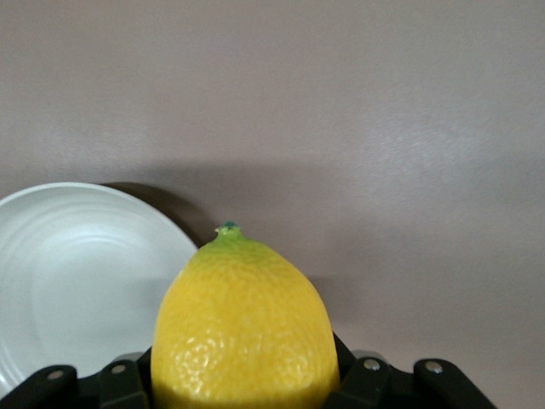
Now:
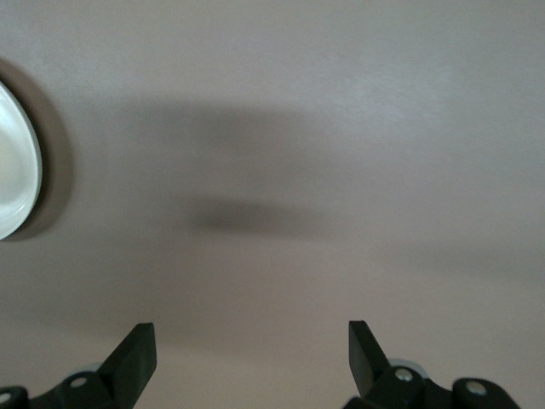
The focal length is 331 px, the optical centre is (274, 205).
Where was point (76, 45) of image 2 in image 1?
[258, 160]
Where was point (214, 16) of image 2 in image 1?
[457, 104]
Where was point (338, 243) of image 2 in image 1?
out of view
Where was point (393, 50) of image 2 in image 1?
out of view
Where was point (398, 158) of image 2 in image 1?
out of view
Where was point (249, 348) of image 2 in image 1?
out of view
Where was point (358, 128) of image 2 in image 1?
out of view
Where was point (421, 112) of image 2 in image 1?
out of view
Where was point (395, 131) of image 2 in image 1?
out of view
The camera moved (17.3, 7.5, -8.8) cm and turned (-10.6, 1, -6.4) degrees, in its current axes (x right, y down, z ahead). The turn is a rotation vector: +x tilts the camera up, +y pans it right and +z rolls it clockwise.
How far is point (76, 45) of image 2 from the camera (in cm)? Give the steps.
Match in image 1: (258, 160)
Lens distortion: small
With the camera's turn undone = (258, 160) rotated by (10.6, -1, 6.4) degrees = (260, 93)
Parallax in x = 260 − 76 = 184 px
Pixels from centre = 260 − 274 = -14 px
Depth = (focal length × move right − pixels from centre × move ahead) ÷ parallax = (331 × 17.3 − (-14) × (-8.8)) ÷ 184 = (5726.3 − 123.2) ÷ 184 = 5603.1 ÷ 184 = 30.5 cm
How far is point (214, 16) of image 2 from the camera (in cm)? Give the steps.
Match in image 1: (457, 104)
Lens distortion: small
With the camera's turn undone = (457, 104) rotated by (10.6, -1, 6.4) degrees = (477, 57)
Parallax in x = 477 − 214 = 263 px
Pixels from centre = 477 − 274 = 203 px
Depth = (focal length × move right − pixels from centre × move ahead) ÷ parallax = (331 × 17.3 − 203 × (-8.8)) ÷ 263 = (5726.3 − (-1786.4)) ÷ 263 = 7512.7 ÷ 263 = 28.6 cm
